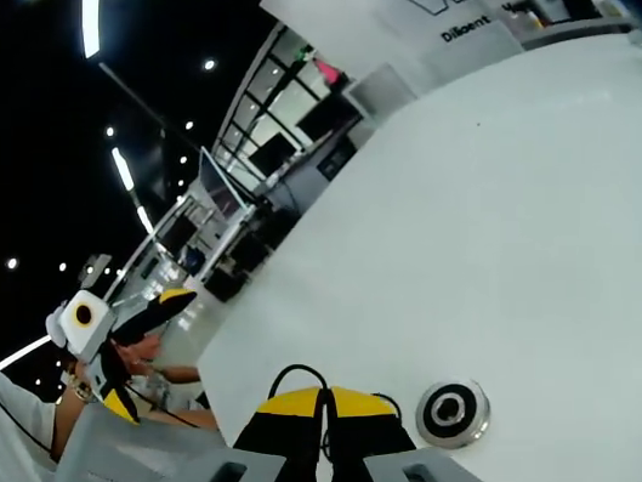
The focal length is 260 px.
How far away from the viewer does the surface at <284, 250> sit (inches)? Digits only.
23.1

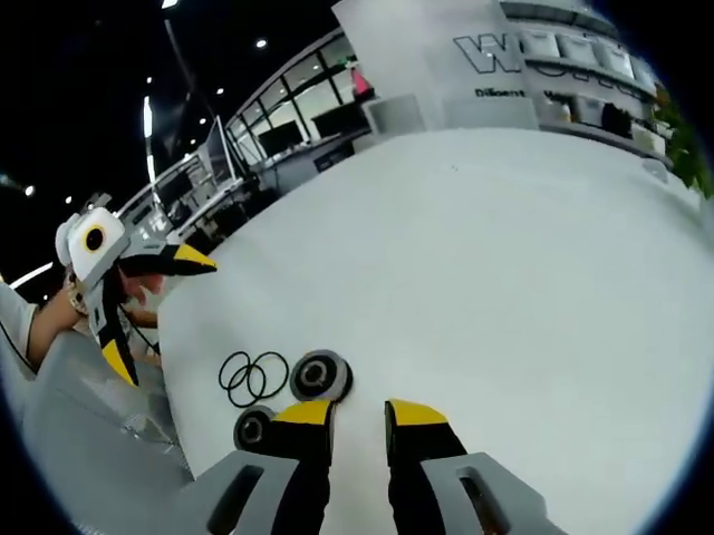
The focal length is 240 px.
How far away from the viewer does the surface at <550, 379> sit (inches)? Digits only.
4.0

